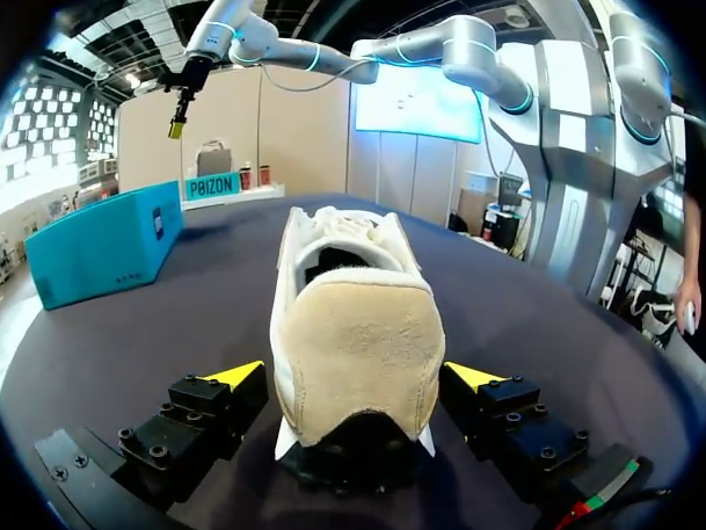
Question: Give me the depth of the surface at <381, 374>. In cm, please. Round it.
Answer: 6

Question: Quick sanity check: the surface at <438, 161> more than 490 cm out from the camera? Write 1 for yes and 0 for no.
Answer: 0

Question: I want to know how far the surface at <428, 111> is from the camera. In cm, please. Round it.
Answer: 163

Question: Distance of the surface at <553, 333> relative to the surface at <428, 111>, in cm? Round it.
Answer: 197

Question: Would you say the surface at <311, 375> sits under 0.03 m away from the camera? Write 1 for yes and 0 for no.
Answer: 0

